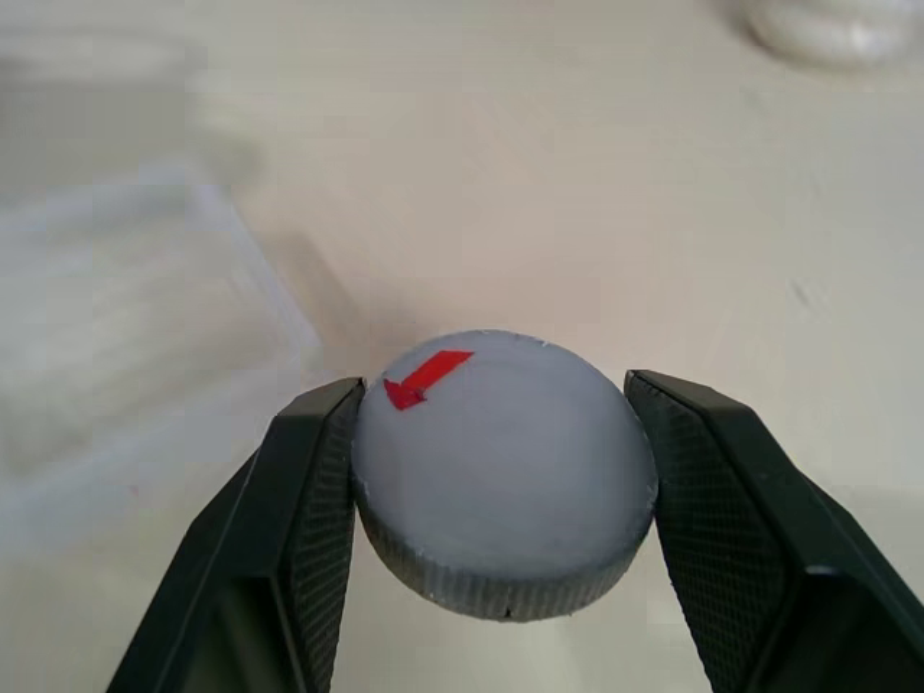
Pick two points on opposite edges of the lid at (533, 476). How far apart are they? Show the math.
Actual size ≈ 4.6 cm
Endpoints: (352, 476), (657, 476)
Size in pixels = 657 - 352 = 305 px
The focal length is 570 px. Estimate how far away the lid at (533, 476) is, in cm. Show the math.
Distance from the camera = focal length × actual size / size in pixels = 570 × 4.6 / 305 = 8.6 cm
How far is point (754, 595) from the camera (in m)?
0.063
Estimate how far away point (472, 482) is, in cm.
8.0
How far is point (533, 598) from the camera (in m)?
0.074
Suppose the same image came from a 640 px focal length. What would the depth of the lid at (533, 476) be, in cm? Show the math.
Distance from the camera = focal length × actual size / size in pixels = 640 × 4.6 / 305 = 9.7 cm
